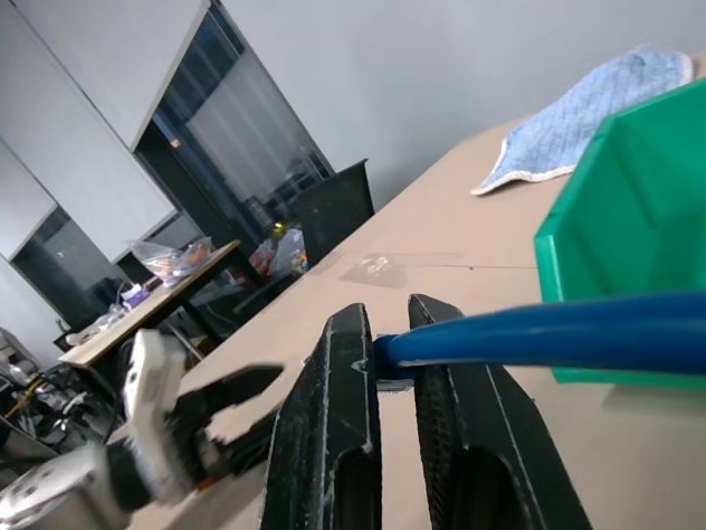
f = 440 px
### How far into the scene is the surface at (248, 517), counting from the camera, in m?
0.265 m

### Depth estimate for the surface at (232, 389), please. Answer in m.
0.317 m

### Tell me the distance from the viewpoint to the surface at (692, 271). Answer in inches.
9.1 in

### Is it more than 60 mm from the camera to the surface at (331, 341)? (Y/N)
Y

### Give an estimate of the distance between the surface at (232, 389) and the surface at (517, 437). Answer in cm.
28.7 cm

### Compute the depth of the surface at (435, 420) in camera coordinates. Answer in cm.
6.7 cm

